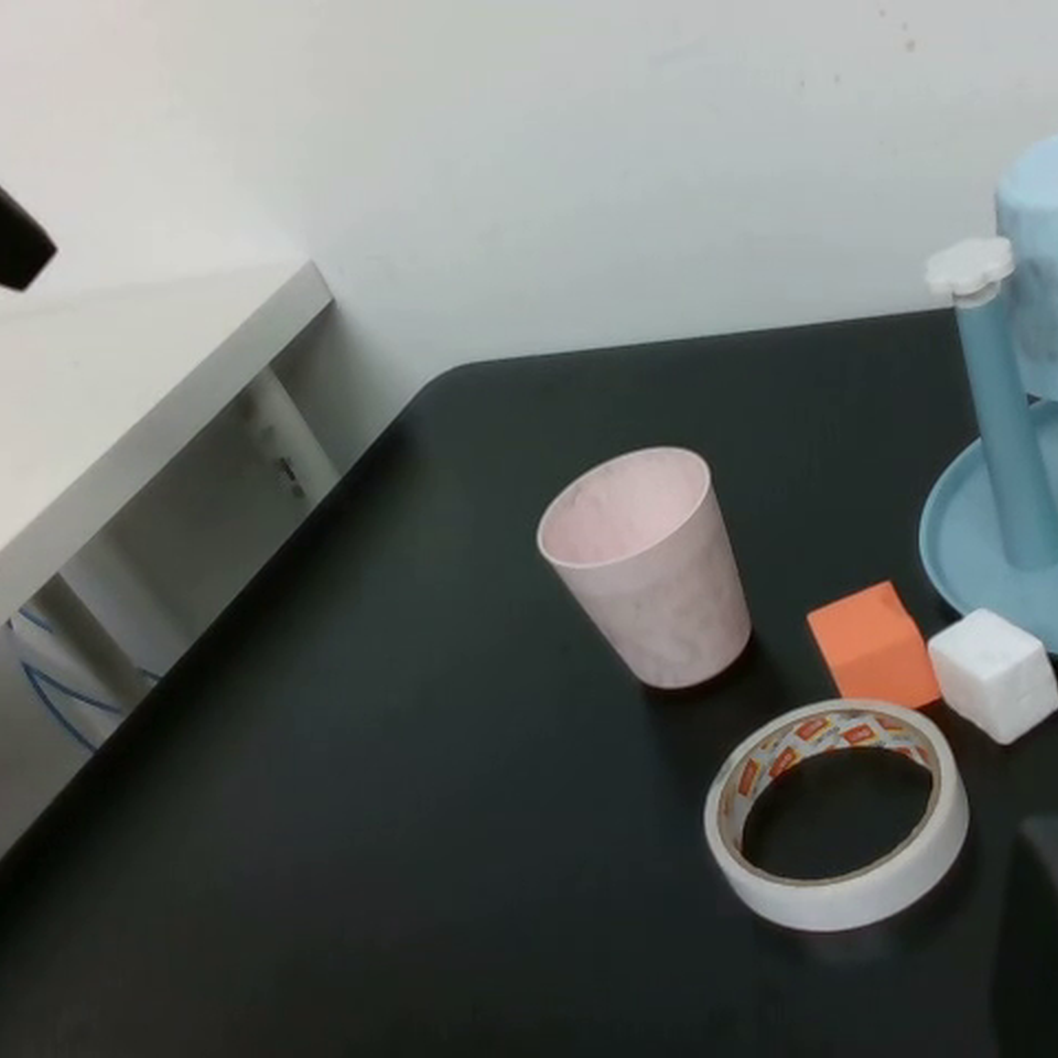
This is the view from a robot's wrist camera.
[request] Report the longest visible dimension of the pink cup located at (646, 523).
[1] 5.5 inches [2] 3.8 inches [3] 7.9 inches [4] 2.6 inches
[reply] 2
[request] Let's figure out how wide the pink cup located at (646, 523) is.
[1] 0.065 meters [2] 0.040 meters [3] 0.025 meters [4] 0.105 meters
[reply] 1
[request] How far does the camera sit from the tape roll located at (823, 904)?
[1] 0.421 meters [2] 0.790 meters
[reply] 1
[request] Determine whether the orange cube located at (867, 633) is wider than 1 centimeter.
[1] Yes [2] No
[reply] 1
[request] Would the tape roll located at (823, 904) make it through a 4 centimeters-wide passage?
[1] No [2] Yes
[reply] 1
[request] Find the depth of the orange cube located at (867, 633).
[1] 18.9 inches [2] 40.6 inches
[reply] 1
